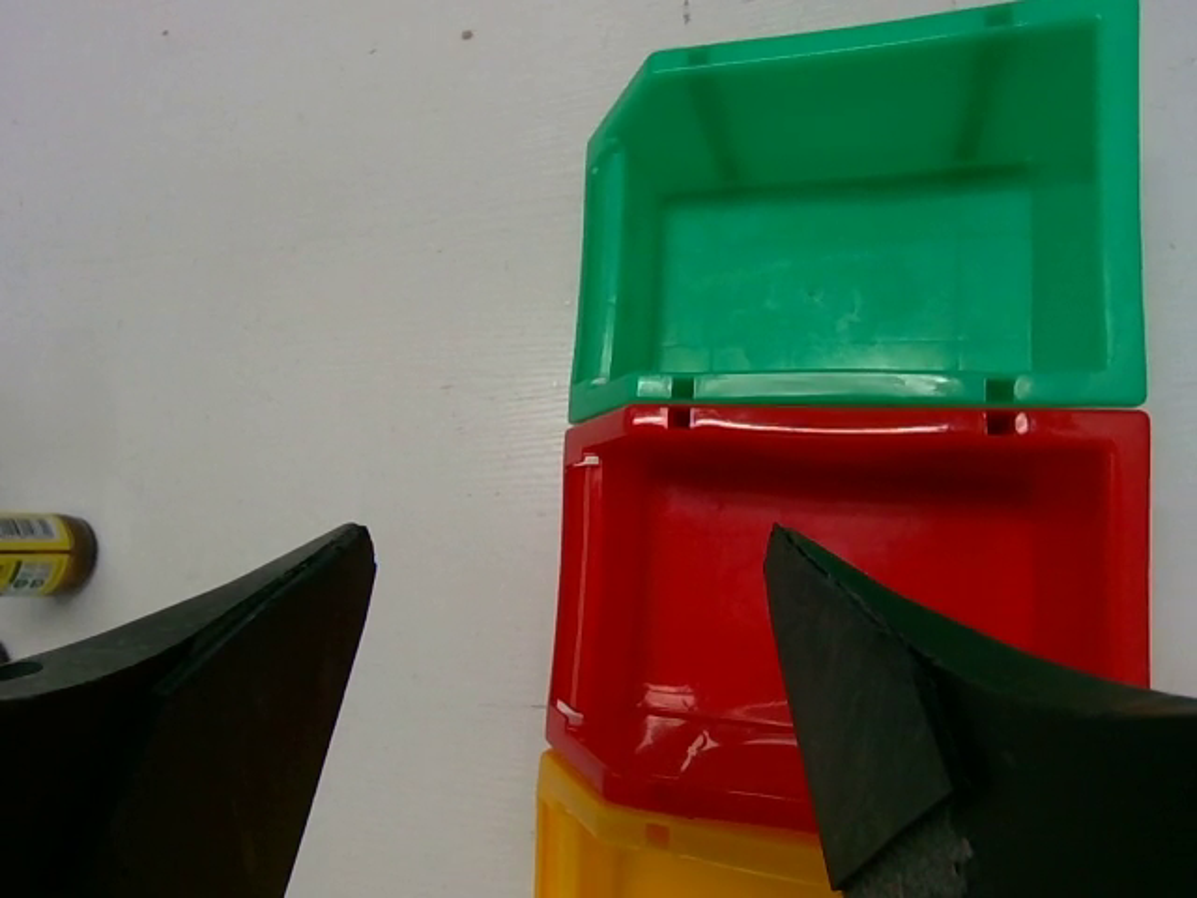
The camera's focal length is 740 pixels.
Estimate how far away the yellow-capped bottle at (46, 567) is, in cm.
38.4
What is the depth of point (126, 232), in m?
0.42
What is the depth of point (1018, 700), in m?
0.06
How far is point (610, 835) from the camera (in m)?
0.22
